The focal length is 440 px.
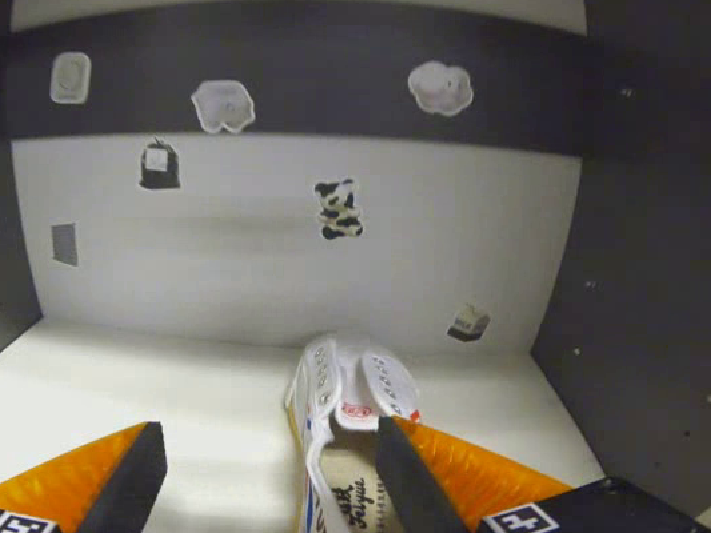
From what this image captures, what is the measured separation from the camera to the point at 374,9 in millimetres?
261

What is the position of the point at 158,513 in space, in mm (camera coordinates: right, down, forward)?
(-99, 161, 180)

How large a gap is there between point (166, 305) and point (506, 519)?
342 millimetres

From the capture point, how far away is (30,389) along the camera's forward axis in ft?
0.81

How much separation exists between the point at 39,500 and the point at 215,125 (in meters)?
0.29

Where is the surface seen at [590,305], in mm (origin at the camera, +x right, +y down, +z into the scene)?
(189, 37, 299)

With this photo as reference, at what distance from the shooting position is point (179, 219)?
0.32 meters

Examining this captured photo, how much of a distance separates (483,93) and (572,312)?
0.21 meters

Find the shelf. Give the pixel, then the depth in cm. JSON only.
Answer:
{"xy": [156, 400], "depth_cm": 27.8}

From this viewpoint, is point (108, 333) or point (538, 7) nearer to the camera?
point (538, 7)

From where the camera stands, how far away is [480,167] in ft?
1.04

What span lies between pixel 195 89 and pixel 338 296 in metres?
0.22

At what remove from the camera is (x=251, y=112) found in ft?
0.94

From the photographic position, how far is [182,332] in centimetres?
36.1

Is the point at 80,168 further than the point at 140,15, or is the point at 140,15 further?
the point at 80,168

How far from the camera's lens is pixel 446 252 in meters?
0.34

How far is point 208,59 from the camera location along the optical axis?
266 mm
